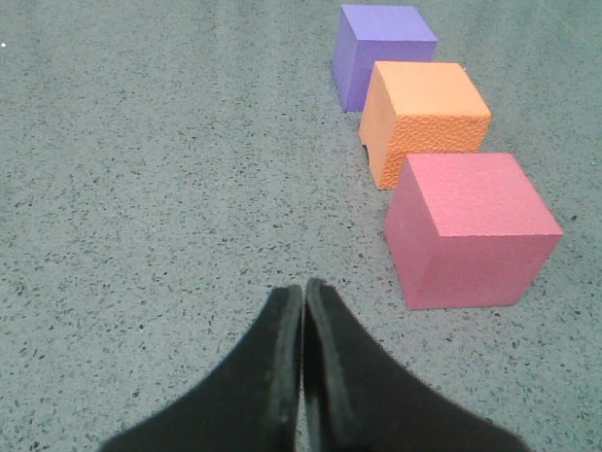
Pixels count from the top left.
(1) Which one's nearer, pixel <230, 374> or pixel <467, 379>?
Solution: Pixel <230, 374>.
(2) Let me know whether pixel <317, 165> is farther from the camera than 64 cm. Yes or no?
Solution: No.
(3) Distance from camera to pixel <400, 217>: does it exceed 40 cm? Yes or no?
Solution: No.
(4) Is pixel <477, 76> set back farther from the camera than pixel <303, 126>? Yes or no?
Solution: Yes.
(5) Tell me the distance from the viewpoint to pixel <172, 14>.
Solution: 46.9 cm.
(6) Find the real distance, not the image one, between pixel <477, 76> and pixel <303, 126>.
Solution: 18.6 cm.
